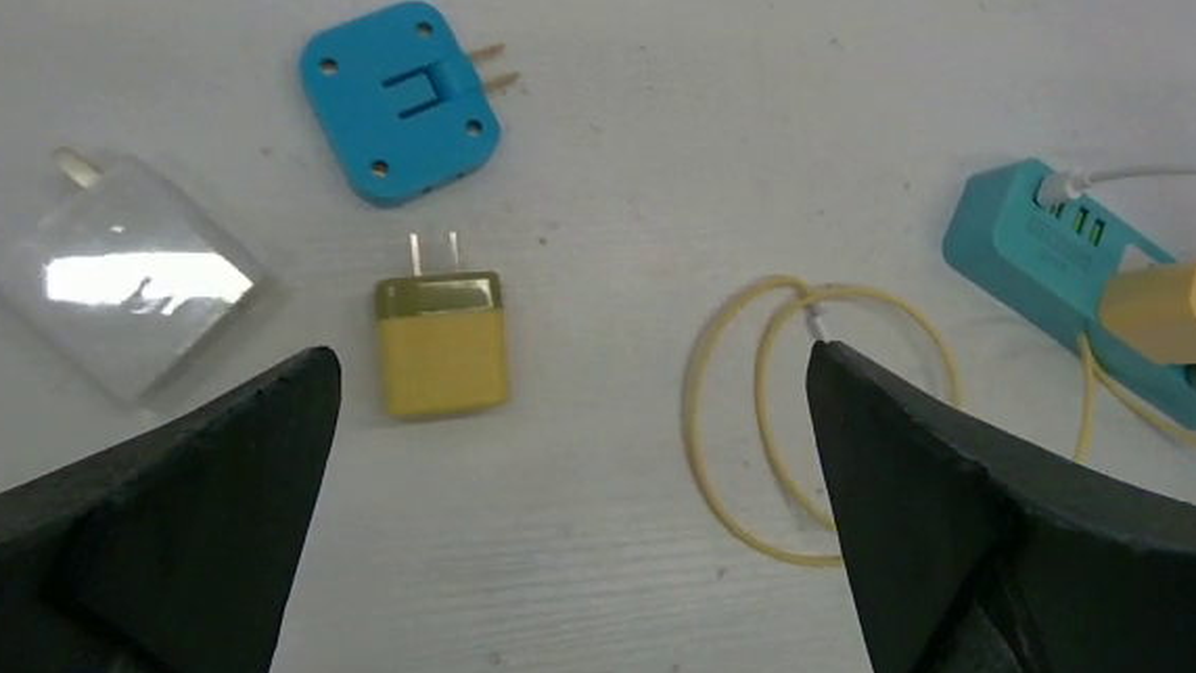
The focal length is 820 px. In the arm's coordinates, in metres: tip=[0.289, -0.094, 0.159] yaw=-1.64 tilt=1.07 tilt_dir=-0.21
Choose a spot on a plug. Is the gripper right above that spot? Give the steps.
Plug: pixel (442, 318)
Where the gripper would land: (491, 371)
Gap right in the picture ≈ -0.017 m
Gap up in the picture ≈ 0.016 m
Picture right, in the arm's axes = (cos(yaw), sin(yaw)) = (cos(-1.64), sin(-1.64)) = (-0.069, -0.998)
Picture up, in the arm's axes = (-sin(yaw), cos(yaw)) = (0.998, -0.069)
Move = gap right × picture right + gap up × picture up = -0.017 × (-0.069, -0.998) + 0.016 × (0.998, -0.069) = (0.017, 0.016) m
New position = tip + move = (0.289, -0.094) + (0.017, 0.016) = (0.306, -0.078) m
Distance to move = √(0.017² + 0.016²) = 0.023 m
Lined up (within 0.02 m)? 0.023 ≥ 0.02, so no
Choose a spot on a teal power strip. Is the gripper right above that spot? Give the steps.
Teal power strip: pixel (1040, 260)
Where the gripper would land: (491, 371)
Gap right in the picture ≈ 0.219 m
Gap up in the picture ≈ 0.045 m
Picture right, in the arm's axes = (cos(yaw), sin(yaw)) = (cos(-1.64), sin(-1.64)) = (-0.069, -0.998)
Picture up, in the arm's axes = (-sin(yaw), cos(yaw)) = (0.998, -0.069)
Move = gap right × picture right + gap up × picture up = 0.219 × (-0.069, -0.998) + 0.045 × (0.998, -0.069) = (0.030, -0.222) m
New position = tip + move = (0.289, -0.094) + (0.030, -0.222) = (0.319, -0.316) m
Distance to move = √(0.030² + (-0.222)²) = 0.224 m
Lined up (within 0.02 m)? 0.224 ≥ 0.02, so no
